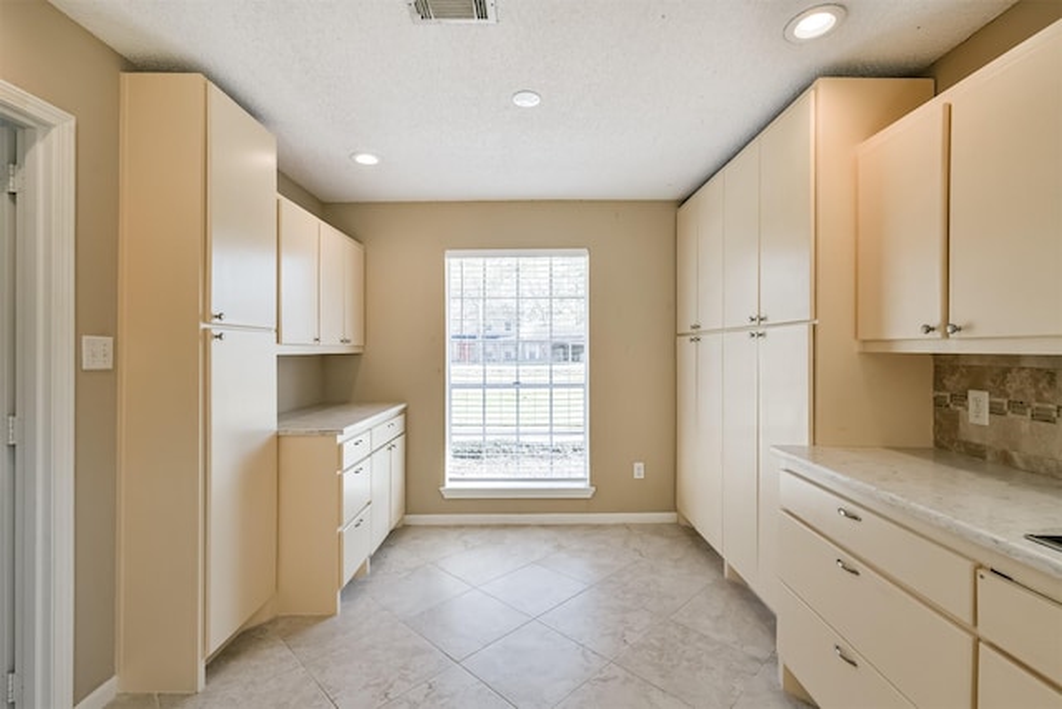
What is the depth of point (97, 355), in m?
1.576
